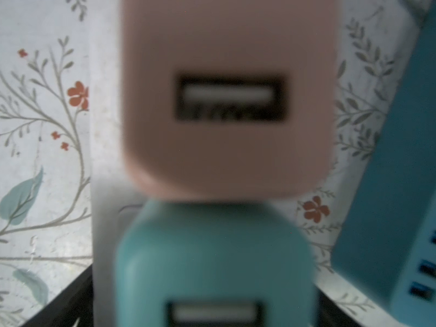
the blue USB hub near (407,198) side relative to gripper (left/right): right
